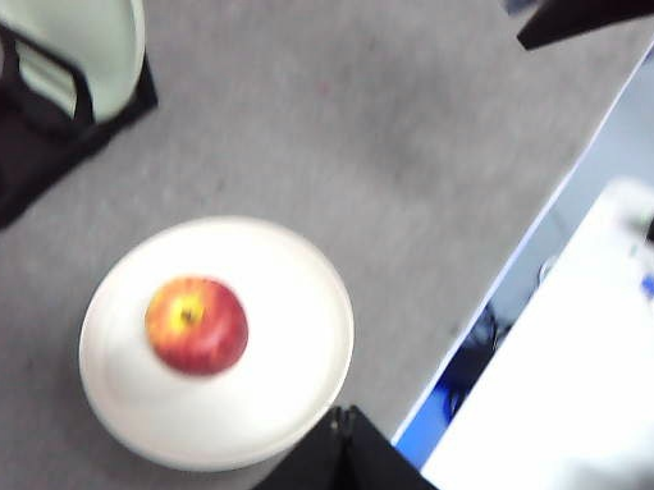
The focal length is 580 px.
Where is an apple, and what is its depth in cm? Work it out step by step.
Location: (196, 323)
Opposite edges: (145, 326), (247, 326)
Size in pixels = 247 - 145 = 102 px
True size ≈ 7.1 cm
Depth = focal length × true size / size in pixels = 580 × 7.1 / 102 = 40.4 cm
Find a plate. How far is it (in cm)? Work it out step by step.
Location: (229, 418)
Opposite edges: (79, 344), (352, 344)
Size in pixels = 352 - 79 = 273 px
True size ≈ 20.1 cm
Depth = focal length × true size / size in pixels = 580 × 20.1 / 273 = 42.7 cm
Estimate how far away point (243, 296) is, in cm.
47.6
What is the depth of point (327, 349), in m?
0.456
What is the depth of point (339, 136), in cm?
57.1
